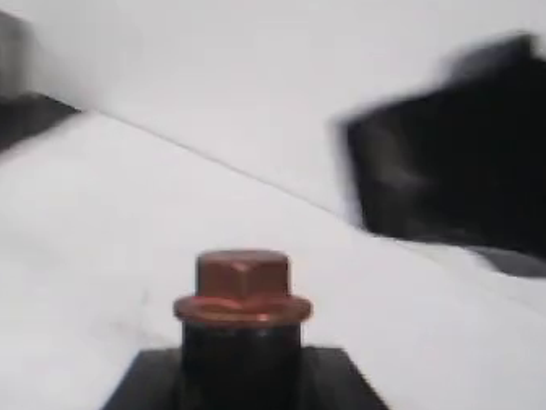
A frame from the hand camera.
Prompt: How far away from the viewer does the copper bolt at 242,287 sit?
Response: 11.1 cm.

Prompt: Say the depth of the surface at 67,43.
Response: 76.2 cm.

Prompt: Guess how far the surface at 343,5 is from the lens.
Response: 65.9 cm.

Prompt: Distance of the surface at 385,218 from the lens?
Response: 22.2 cm.

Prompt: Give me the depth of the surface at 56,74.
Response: 78.2 cm.

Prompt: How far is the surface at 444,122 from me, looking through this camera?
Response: 21.3 cm.

